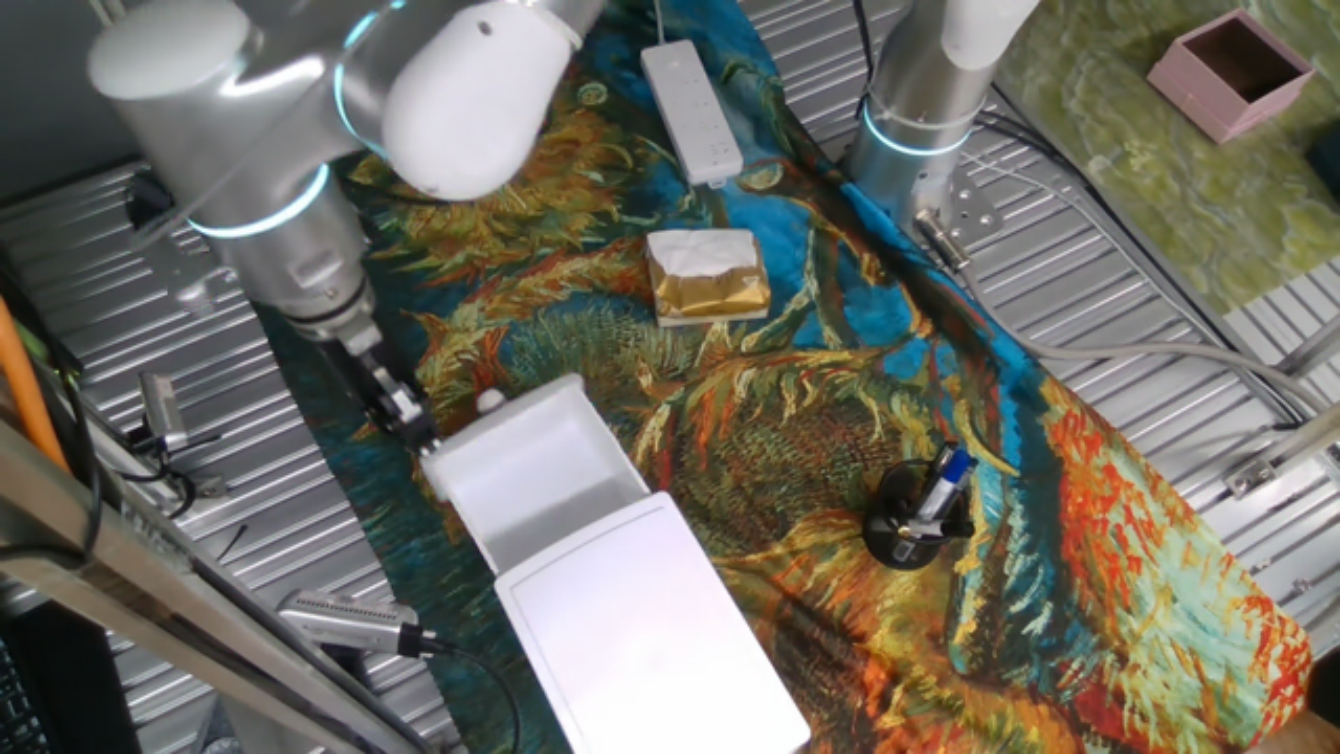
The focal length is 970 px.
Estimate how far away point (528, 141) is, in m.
0.596
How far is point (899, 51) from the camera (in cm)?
99.5
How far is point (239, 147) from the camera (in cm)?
59.2
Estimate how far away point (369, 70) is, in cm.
56.2
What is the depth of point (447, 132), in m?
0.552
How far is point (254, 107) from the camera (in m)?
0.580
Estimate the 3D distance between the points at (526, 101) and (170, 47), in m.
0.197
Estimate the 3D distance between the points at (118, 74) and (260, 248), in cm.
14.2
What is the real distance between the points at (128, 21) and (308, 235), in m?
0.173
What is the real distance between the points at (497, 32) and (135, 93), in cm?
21.0
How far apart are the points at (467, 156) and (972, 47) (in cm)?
58.3
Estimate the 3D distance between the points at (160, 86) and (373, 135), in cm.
11.9
